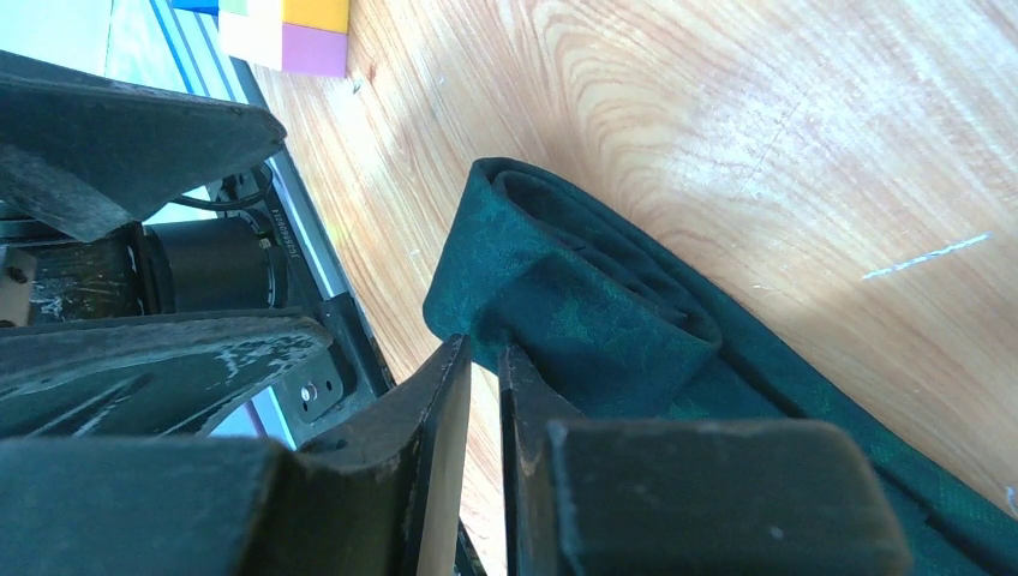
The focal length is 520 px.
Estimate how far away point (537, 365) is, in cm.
13.6
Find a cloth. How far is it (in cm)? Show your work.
Location: (556, 281)
Endpoints: (449, 237), (963, 483)
Span in pixels = √((963 - 449)² + (483 - 237)²) = 570 px
True span ≈ 13.7 cm
Depth = focal length × true span / span in pixels = 520 × 13.7 / 570 = 12.5 cm
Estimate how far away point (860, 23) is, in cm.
11.3
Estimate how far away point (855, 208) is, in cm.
12.0
